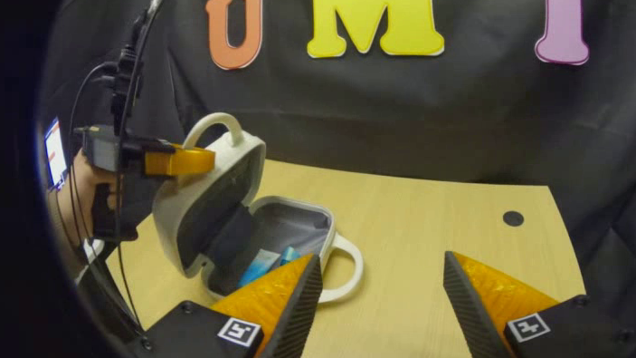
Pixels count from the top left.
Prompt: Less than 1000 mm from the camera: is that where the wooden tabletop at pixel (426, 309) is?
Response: Yep.

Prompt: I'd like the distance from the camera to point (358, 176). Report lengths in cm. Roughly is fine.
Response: About 84 cm from the camera.

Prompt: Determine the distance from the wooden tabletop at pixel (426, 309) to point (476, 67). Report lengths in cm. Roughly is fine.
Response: It comes to 57 cm.

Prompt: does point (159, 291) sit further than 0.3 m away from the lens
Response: Yep.

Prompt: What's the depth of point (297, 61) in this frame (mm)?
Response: Depth: 728 mm.

